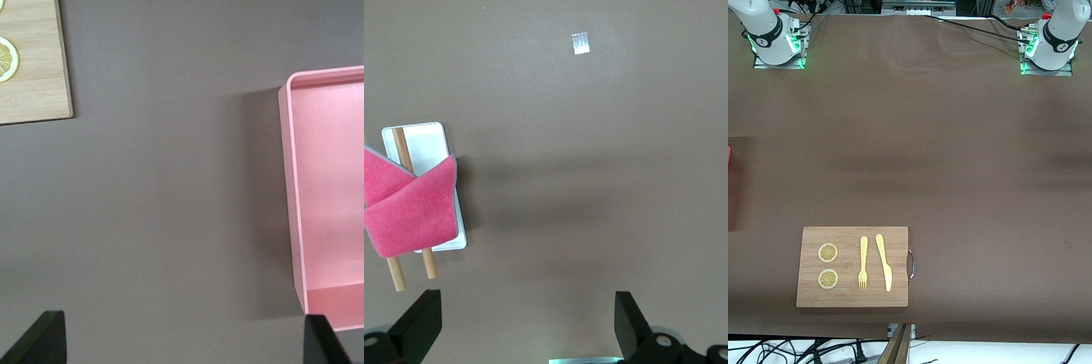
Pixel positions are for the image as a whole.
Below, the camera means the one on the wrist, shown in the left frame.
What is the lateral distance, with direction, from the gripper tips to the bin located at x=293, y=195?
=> 112 millimetres to the right
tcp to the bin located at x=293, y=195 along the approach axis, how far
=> around 343 millimetres
